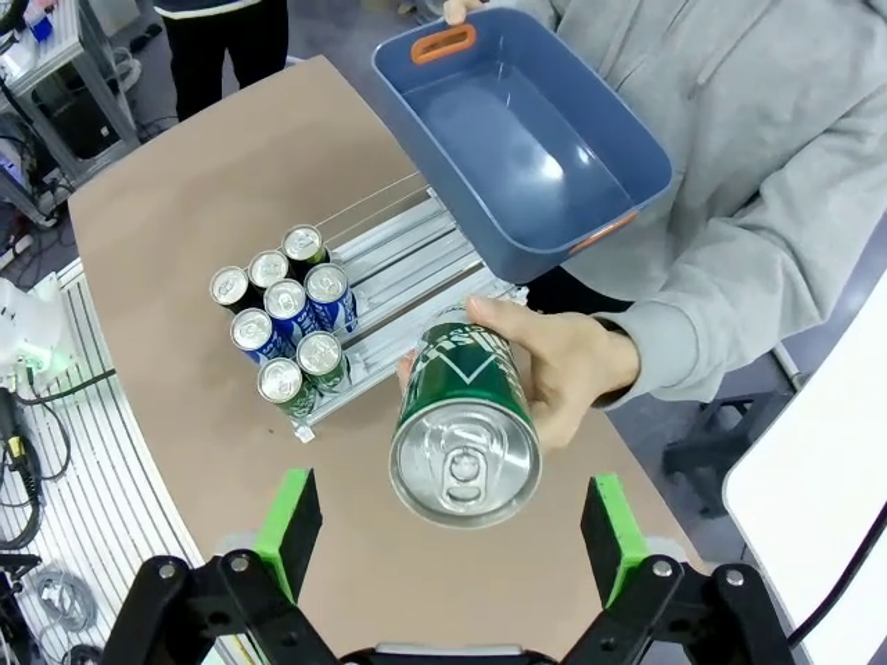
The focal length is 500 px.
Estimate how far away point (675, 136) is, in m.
0.48
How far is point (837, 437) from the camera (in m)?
0.70
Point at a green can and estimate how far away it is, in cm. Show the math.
Pixel: (284, 388)
Edges: (276, 403), (300, 371)
Span in pixels = sqrt((300 - 276)^2 + (403 - 371)^2) = 40 px
True span: about 4.5 cm
Depth = focal length * true span / span in pixels = 500 * 4.5 / 40 = 56.2 cm
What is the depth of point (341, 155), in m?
0.80
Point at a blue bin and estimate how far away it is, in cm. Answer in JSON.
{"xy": [537, 158], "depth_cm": 50.8}
